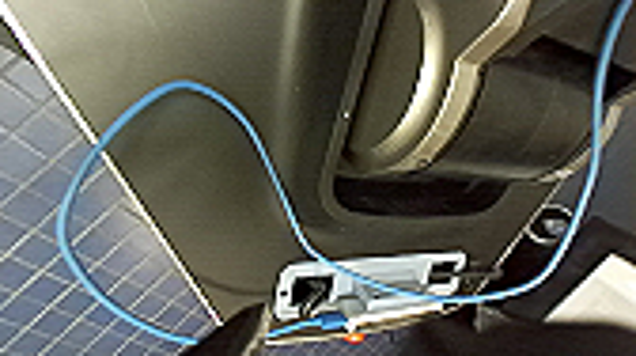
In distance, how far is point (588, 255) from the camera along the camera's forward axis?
86.7cm

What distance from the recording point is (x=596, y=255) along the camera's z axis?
85.8 centimetres

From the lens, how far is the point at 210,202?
0.778ft

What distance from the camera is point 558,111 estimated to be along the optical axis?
0.696 feet

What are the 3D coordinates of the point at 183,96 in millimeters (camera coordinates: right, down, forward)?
(-79, -55, 206)

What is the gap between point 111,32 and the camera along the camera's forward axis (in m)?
0.18

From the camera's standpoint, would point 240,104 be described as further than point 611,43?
Yes

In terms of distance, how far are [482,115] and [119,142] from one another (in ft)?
0.69

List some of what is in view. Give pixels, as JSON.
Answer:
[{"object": "blue cable", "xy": [247, 126]}]

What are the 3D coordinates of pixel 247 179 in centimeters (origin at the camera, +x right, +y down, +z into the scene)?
(-4.7, -0.5, 24.3)

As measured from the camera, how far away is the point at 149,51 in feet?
0.63

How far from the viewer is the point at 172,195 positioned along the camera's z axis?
22.4 cm

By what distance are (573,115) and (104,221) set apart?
0.60 metres

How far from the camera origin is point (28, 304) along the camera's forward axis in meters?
0.55

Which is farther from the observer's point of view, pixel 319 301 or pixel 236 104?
pixel 319 301

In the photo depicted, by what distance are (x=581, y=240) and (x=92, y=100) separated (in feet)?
3.64

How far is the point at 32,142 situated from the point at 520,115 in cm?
57.1

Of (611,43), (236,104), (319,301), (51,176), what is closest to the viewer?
(611,43)
